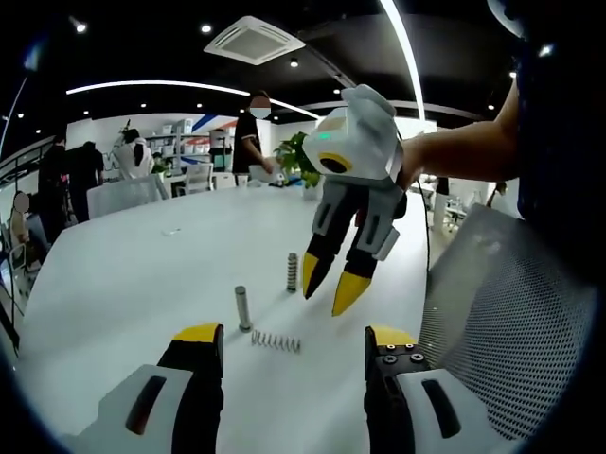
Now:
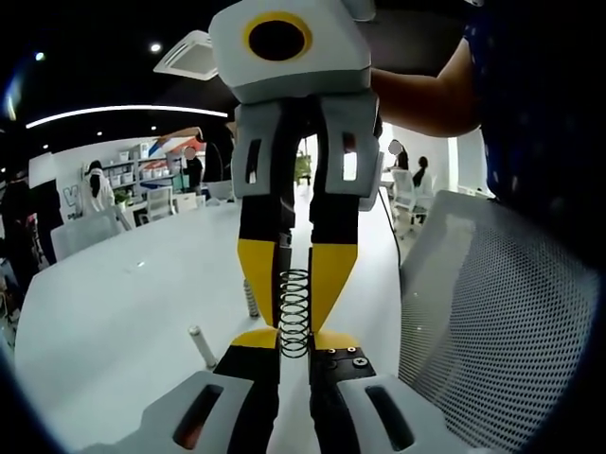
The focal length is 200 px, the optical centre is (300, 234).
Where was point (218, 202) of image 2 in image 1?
[259, 184]
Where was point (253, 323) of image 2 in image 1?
[289, 296]
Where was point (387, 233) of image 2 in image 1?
[421, 238]
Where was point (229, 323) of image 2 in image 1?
[266, 292]
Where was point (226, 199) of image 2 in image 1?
[268, 182]
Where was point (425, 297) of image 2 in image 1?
[447, 299]
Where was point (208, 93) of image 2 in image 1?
[257, 77]
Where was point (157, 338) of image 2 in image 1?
[192, 297]
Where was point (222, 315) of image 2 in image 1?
[260, 285]
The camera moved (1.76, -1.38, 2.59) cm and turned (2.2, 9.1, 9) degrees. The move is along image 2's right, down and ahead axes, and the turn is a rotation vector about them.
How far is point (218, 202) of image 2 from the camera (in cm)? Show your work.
Same point in image 1: (259, 184)
Lens distortion: too large to triangulate
Estimated depth ≈ 133.3 cm
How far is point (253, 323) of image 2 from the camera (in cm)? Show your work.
Same point in image 1: (289, 296)
Lens distortion: too large to triangulate
Estimated depth ≈ 23.7 cm
